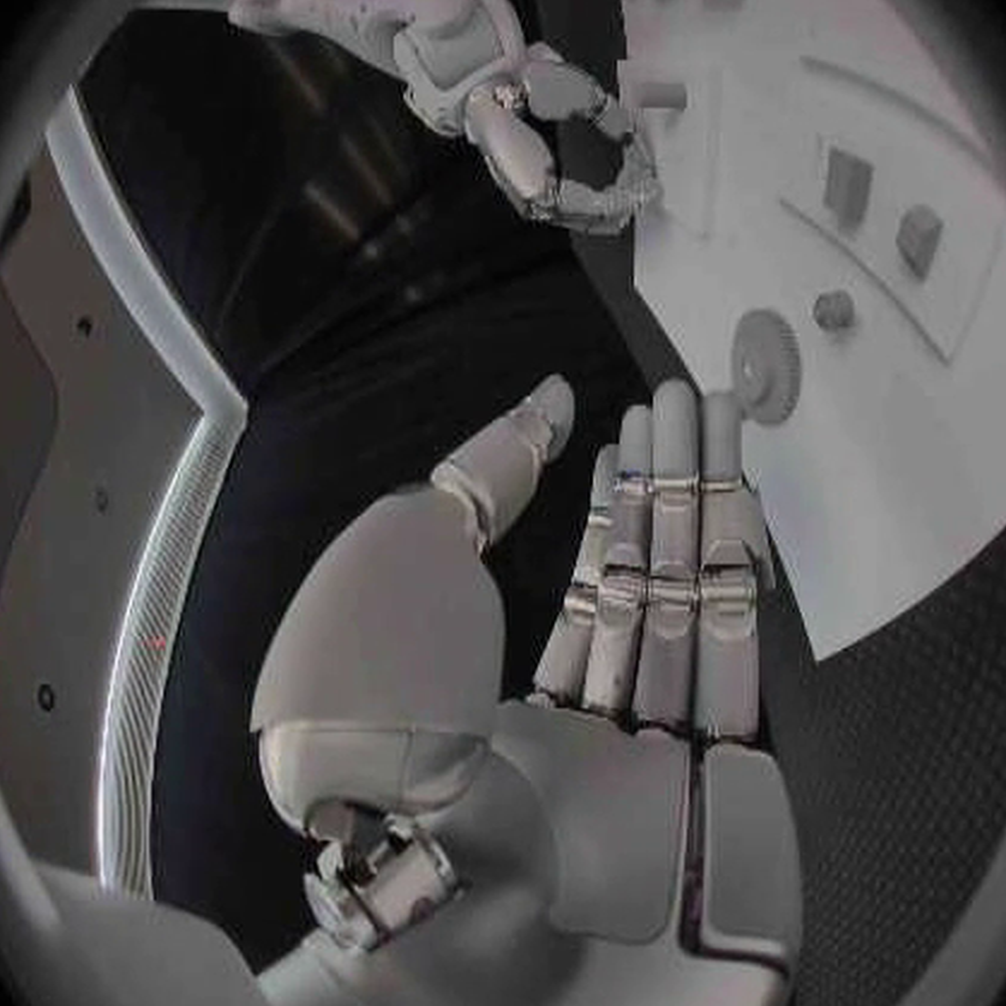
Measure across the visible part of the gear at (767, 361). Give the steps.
Physical span ~ 6.2 cm
Edge pixels: (767, 308), (767, 426)
Span in pixels = 426 - 308 = 118 px
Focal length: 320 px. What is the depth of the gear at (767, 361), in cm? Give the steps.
Distance from the camera = focal length * physical span / span in pixels = 320 * 6.2 / 118 = 16.8 cm
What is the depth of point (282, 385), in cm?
143.0
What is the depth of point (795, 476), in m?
0.163
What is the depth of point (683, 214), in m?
0.197
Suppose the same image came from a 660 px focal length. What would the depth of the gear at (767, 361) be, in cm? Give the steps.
Distance from the camera = focal length * physical span / span in pixels = 660 * 6.2 / 118 = 34.7 cm
